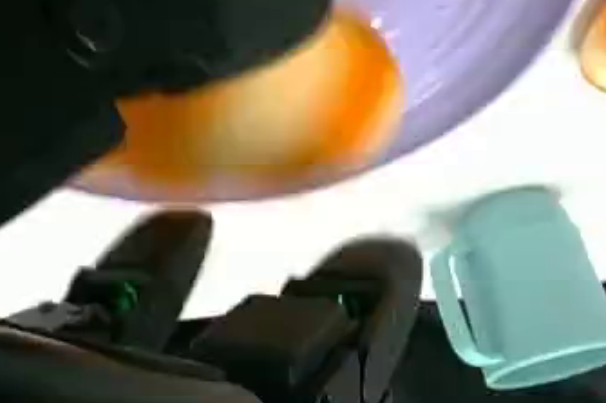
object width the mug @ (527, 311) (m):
0.09
